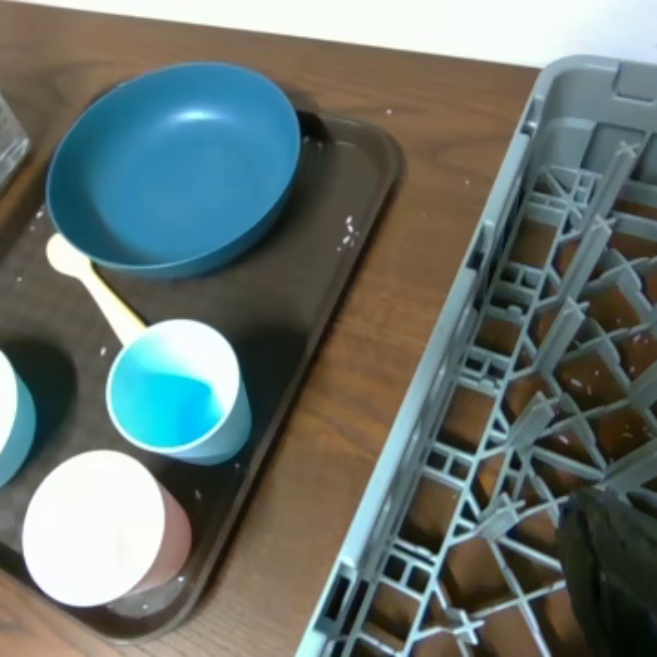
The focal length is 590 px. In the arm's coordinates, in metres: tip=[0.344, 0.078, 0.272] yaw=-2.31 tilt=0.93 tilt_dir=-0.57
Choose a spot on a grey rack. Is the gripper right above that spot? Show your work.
Grey rack: pixel (632, 371)
Where the gripper would land: (353, 606)
Gap right in the image ≈ 0.169 m
Gap up in the image ≈ 0.129 m
Image right, in the arm's axes = (cos(yaw), sin(yaw)) = (cos(-2.31), sin(-2.31)) = (-0.674, -0.739)
Image up, in the arm's axes = (-sin(yaw), cos(yaw)) = (0.739, -0.674)
Move = gap right · image right + gap up · image up = 0.169 · (-0.674, -0.739) + 0.129 · (0.739, -0.674) = (-0.019, -0.212) m
New position = tip + move = (0.344, 0.078) + (-0.019, -0.212) = (0.325, -0.134) m
Length of the move = √((-0.019)² + (-0.212)²) = 0.213 m
Lined up (within 0.02 m)? 0.213 ≥ 0.02, so no
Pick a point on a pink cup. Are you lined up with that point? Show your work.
Pink cup: pixel (104, 530)
Where the gripper would land: (353, 606)
Gap right in the image ≈ -0.124 m
Gap up in the image ≈ 0.035 m
Image right, in the arm's axes = (cos(yaw), sin(yaw)) = (cos(-2.31), sin(-2.31)) = (-0.674, -0.739)
Image up, in the arm's axes = (-sin(yaw), cos(yaw)) = (0.739, -0.674)
Move = gap right · image right + gap up · image up = -0.124 · (-0.674, -0.739) + 0.035 · (0.739, -0.674) = (0.109, 0.068) m
New position = tip + move = (0.344, 0.078) + (0.109, 0.068) = (0.453, 0.146) m
Length of the move = √(0.109² + 0.068²) = 0.128 m
Lined up (within 0.02 m)? 0.128 ≥ 0.02, so no
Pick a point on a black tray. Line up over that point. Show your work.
Black tray: pixel (267, 300)
Where the gripper would land: (353, 606)
Gap right in the image ≈ -0.053 m
Gap up in the image ≈ 0.207 m
Image right, in the arm's axes = (cos(yaw), sin(yaw)) = (cos(-2.31), sin(-2.31)) = (-0.674, -0.739)
Image up, in the arm's axes = (-sin(yaw), cos(yaw)) = (0.739, -0.674)
Move = gap right · image right + gap up · image up = -0.053 · (-0.674, -0.739) + 0.207 · (0.739, -0.674) = (0.189, -0.100) m
New position = tip + move = (0.344, 0.078) + (0.189, -0.100) = (0.533, -0.022) m
Length of the move = √(0.189² + (-0.100)²) = 0.214 m
Already lined up (within 0.02 m)? 0.214 ≥ 0.02, so no
